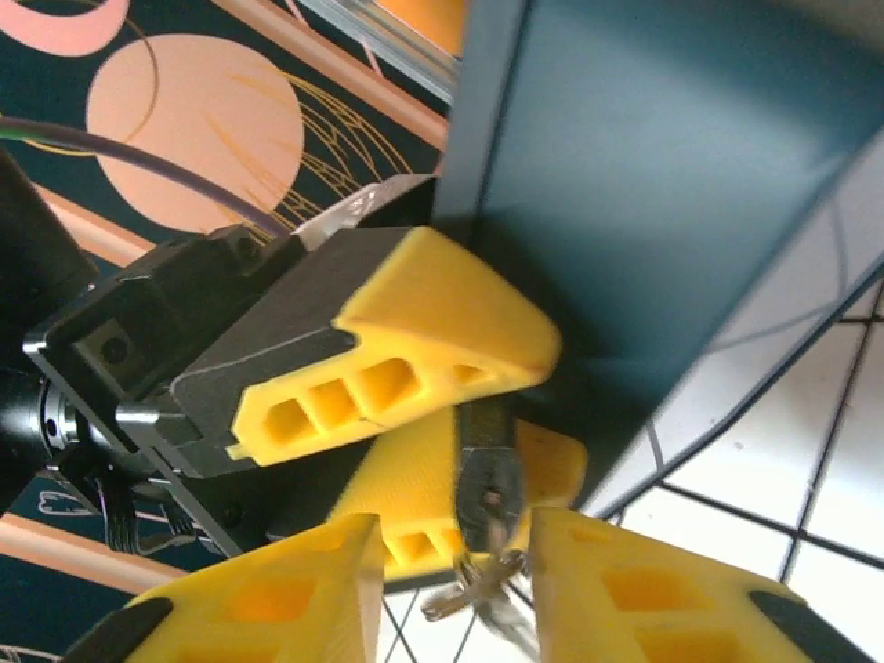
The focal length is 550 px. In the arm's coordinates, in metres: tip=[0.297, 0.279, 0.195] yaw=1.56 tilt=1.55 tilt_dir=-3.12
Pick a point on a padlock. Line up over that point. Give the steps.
Padlock: at (486, 471)
Going straight down, the gripper lands: below the image
Offset right in the image ≈ 0.009 m
Offset up in the image ≈ 0.009 m
Image right, in the arm's axes = (cos(yaw), sin(yaw)) = (cos(1.56), sin(1.56)) = (0.011, 1.000)
Image up, in the arm's axes = (-sin(yaw), cos(yaw)) = (-1.000, 0.011)
Move = offset right × image right + offset up × image up = 0.009 × (0.011, 1.000) + 0.009 × (-1.000, 0.011) = (-0.009, 0.009) m
Goal = tip + move = (0.297, 0.279) + (-0.009, 0.009) = (0.288, 0.288) m
Length of the move = √((-0.009)² + 0.009²) = 0.013 m
Lined up before the move (within 0.02 m)? 0.013 < 0.02, so yes
